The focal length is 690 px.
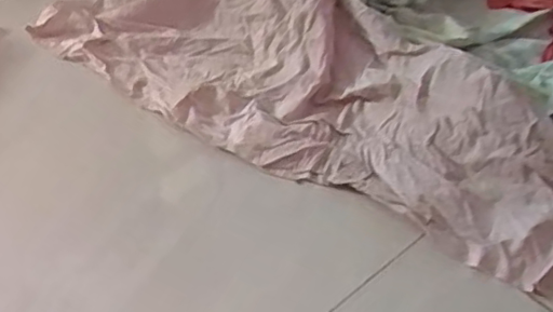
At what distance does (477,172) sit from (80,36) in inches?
17.90

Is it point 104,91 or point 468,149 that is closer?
point 468,149

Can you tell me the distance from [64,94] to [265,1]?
249 millimetres

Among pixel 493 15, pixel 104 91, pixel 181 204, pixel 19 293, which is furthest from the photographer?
pixel 493 15

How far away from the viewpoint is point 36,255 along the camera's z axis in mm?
568

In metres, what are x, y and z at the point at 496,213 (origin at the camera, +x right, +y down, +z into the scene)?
(0.186, 0.048, 0.603)

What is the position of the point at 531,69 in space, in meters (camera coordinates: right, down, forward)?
(0.269, -0.091, 0.750)

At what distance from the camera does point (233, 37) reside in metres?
0.804

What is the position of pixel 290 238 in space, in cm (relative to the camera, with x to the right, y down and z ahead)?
(1.1, 7.1, 59.8)

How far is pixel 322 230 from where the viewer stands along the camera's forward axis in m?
0.604

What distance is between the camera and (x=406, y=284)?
1.861 feet

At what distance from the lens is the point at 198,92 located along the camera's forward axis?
70.8 centimetres

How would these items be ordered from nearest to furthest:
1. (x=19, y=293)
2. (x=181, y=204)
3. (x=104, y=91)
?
(x=19, y=293)
(x=181, y=204)
(x=104, y=91)

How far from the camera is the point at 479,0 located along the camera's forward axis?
835 mm

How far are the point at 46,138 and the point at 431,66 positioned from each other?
0.386 metres

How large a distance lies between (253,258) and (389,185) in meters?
0.138

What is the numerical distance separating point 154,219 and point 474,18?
17.89 inches

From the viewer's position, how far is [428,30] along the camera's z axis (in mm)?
754

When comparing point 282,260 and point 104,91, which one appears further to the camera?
point 104,91

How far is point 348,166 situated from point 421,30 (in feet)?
0.668

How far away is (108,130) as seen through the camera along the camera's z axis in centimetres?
68.2

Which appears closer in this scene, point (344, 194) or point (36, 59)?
point (344, 194)

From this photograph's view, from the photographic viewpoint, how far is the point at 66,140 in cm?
67.0
